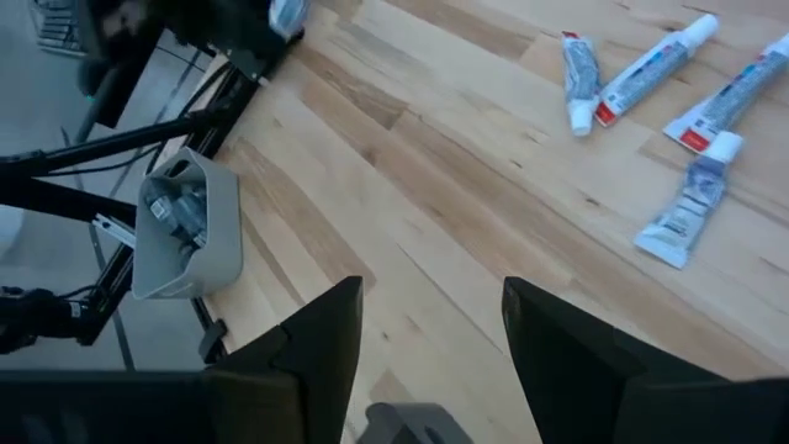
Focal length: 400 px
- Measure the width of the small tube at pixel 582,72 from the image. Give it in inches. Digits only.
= 1.1
